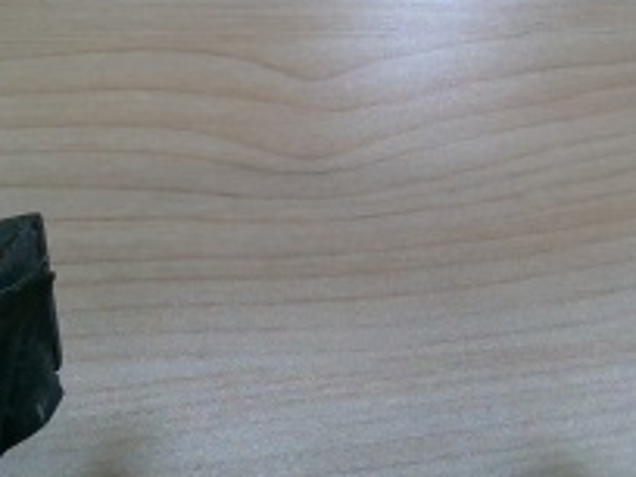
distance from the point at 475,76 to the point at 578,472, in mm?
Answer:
roughly 132 mm
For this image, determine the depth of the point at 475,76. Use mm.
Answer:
roughly 227 mm
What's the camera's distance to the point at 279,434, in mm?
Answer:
roughly 149 mm
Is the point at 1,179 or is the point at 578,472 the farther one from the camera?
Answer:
the point at 1,179
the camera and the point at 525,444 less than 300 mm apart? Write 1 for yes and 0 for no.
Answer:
1
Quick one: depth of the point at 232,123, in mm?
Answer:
roughly 206 mm
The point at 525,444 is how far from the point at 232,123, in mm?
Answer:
roughly 121 mm
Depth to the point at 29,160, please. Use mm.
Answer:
roughly 191 mm
